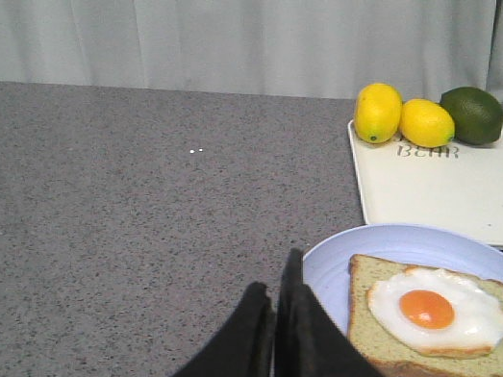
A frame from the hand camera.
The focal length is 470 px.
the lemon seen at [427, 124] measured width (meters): 0.07
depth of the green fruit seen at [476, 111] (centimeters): 60
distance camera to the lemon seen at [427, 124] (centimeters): 59
